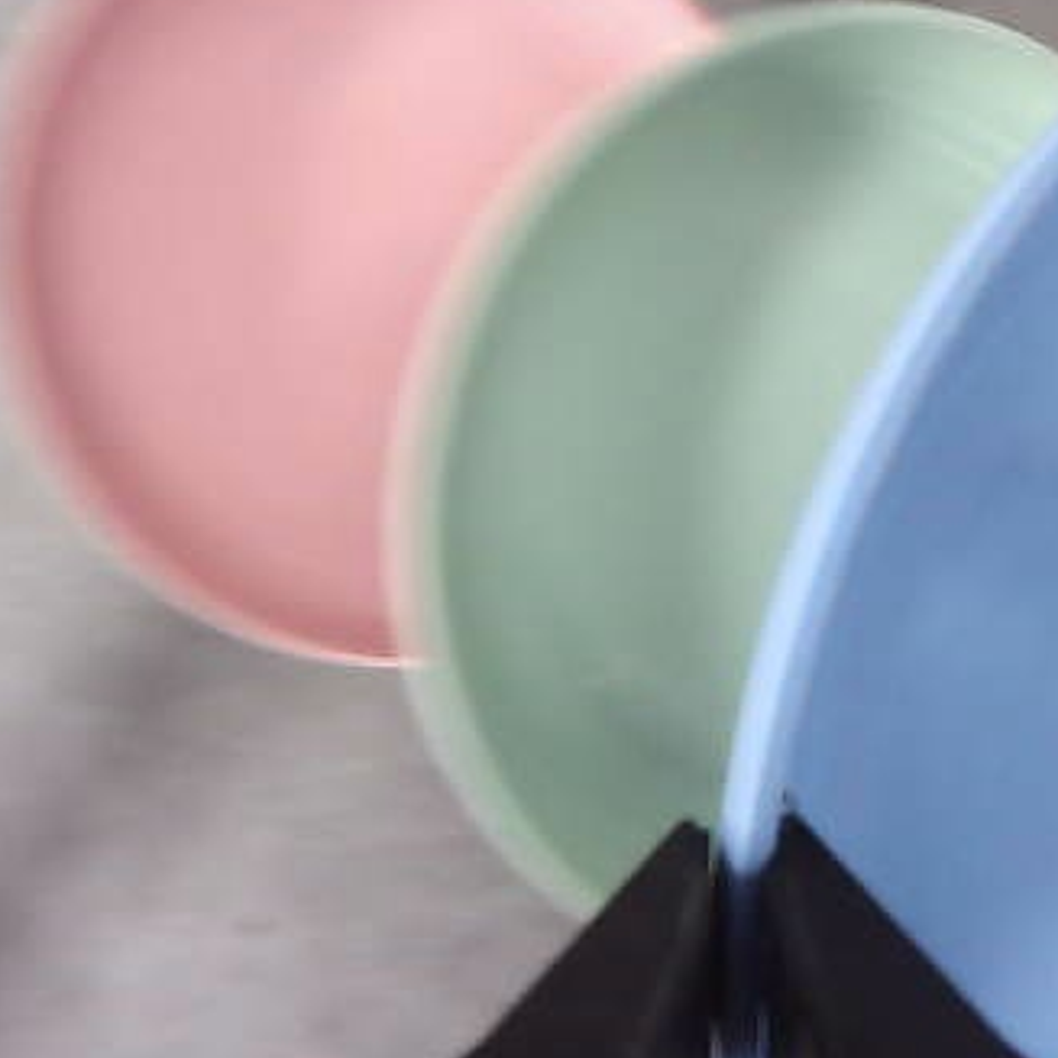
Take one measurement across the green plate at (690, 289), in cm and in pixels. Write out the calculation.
True span ≈ 16.4 cm
Opposite edges: (465, 798), (864, 3)
Span in pixels = √((864 - 465)² + (798 - 3)²) = 890 px
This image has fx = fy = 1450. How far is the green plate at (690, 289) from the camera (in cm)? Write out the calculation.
Distance from the camera = focal length × true span / span in pixels = 1450 × 16.4 / 890 = 26.7 cm
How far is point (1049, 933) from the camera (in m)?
0.170
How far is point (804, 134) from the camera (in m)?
0.287
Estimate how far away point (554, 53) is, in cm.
37.4
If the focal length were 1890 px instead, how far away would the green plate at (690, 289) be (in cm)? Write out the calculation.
Distance from the camera = focal length × true span / span in pixels = 1890 × 16.4 / 890 = 34.8 cm
